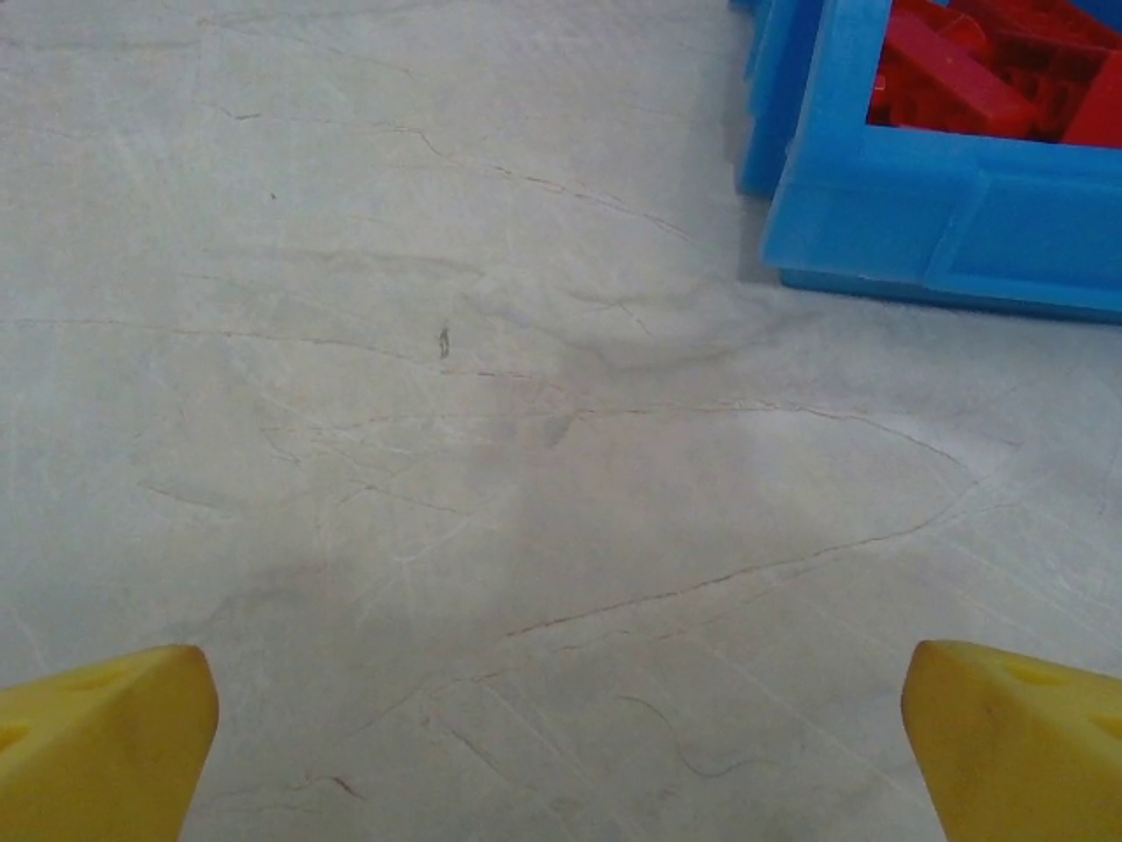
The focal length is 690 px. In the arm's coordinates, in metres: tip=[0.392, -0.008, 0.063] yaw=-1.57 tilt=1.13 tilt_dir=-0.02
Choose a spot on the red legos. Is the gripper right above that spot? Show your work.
Red legos: at (982, 71)
Spot straight below the gripper: (544, 761)
Offset right in the picture: about 0.133 m
Offset up in the picture: about 0.184 m
Picture right, in the arm's axes = (cos(yaw), sin(yaw)) = (cos(-1.57), sin(-1.57)) = (0.001, -1.000)
Picture up, in the arm's axes = (-sin(yaw), cos(yaw)) = (1.000, 0.001)
Move = offset right * picture right + offset up * picture up = 0.133 * (0.001, -1.000) + 0.184 * (1.000, 0.001) = (0.184, -0.133) m
Goal = tip + move = (0.392, -0.008) + (0.184, -0.133) = (0.576, -0.141) m
Distance to move = sqrt(0.184^2 + (-0.133)^2) = 0.227 m
Lined up (within 0.02 m)? 0.227 >= 0.02, so no
